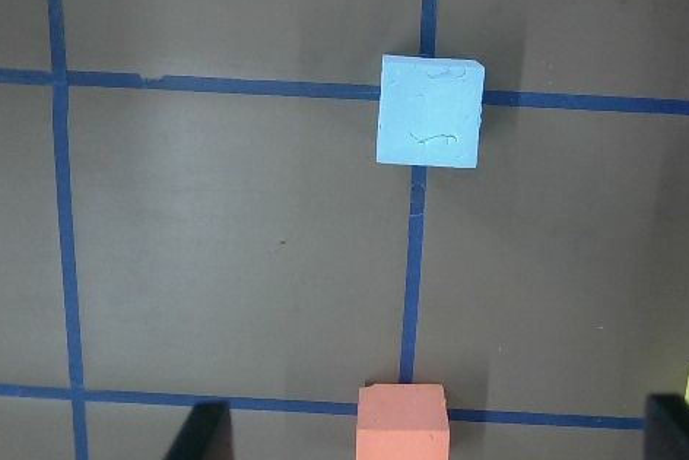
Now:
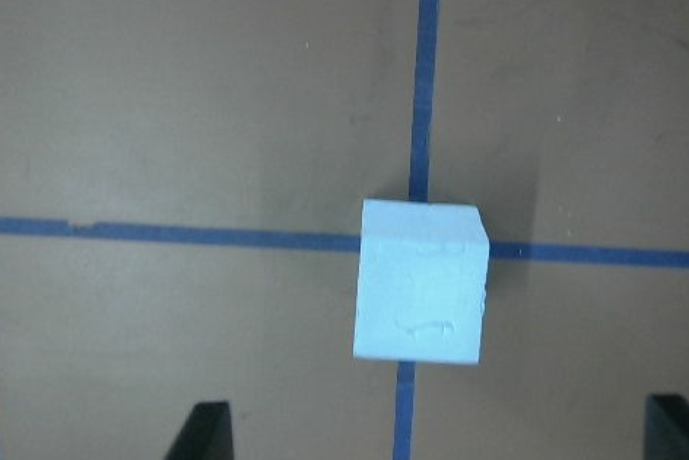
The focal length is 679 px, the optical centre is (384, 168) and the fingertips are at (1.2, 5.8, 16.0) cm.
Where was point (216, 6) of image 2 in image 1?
out of view
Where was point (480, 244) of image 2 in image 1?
[478, 68]
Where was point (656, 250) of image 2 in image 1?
[622, 97]
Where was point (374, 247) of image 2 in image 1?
[393, 71]
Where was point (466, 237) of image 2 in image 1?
[466, 66]
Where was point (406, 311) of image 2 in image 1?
[418, 125]
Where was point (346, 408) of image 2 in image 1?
[368, 233]
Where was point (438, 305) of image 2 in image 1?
[444, 120]
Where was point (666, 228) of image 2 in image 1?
[630, 78]
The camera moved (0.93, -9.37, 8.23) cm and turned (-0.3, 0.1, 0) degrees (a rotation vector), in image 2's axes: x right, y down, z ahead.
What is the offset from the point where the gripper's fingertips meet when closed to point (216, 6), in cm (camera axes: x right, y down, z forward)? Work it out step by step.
Match in image 1: out of view, so can't triangulate
Estimated depth ≈ 34.1 cm
Right of the camera = (x − centre x) × depth / focal length = (216 − 384) × 34.1 / 679 = -8.4 cm
Down from the camera = (y − centre y) × depth / focal length = (6 − 168) × 34.1 / 679 = -8.1 cm
From the fingertips = (right, down, depth) − fingertips = (-8.4, -8.1, 34.1) − (1.2, 5.8, 16.0) = (-9.6, -13.9, 18.1) cm
If I closed now, would that point be between the fingertips? no
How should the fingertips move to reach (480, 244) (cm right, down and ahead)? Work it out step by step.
Match in image 1: (478, 68)
Lens distortion: small
With the camera's turn undone = (478, 68) rotated by (0.3, -0.1, 0) degrees = (477, 64)
Parallax in y = 64 − 244 = -180 px
Pixels from centre = 64 − 168 = -104 px
Depth = (focal length × move down − pixels from centre × move ahead) / parallax = (679 × (-9.37) − (-104) × 8.23) / (-180) = (-6362.23 − (-855.92)) / (-180) = -5506.31 / (-180) = 30.6 cm
Right of the camera = (x − centre x) × depth / focal length = (480 − 384) × 30.6 / 679 = 4.3 cm
Down from the camera = (y − centre y) × depth / focal length = (244 − 168) × 30.6 / 679 = 3.4 cm
From the fingertips = (right, down, depth) − fingertips = (4.3, 3.4, 30.6) − (1.2, 5.8, 16.0) = (3.1, -2.4, 14.6) cm
If I closed now, would that point be between the fingertips? no
